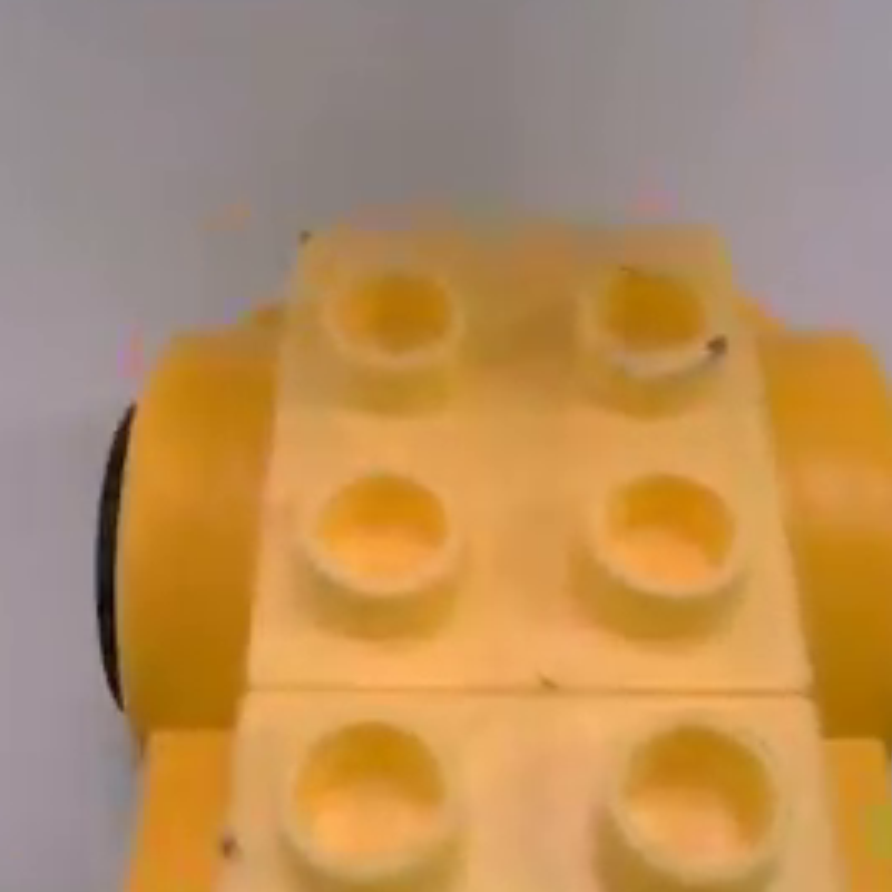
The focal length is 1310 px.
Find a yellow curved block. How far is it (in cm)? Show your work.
Pixel: (846, 466)
Edges: (823, 337), (890, 745)
Size in pixels = sqrt((890 - 823)**2 + (745 - 337)**2) = 413 px
Physical size ~ 2.8 cm
Distance = focal length * physical size / size in pixels = 1310 * 2.8 / 413 = 8.9 cm
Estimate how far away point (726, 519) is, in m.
0.075
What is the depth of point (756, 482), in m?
0.078
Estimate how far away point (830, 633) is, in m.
0.084
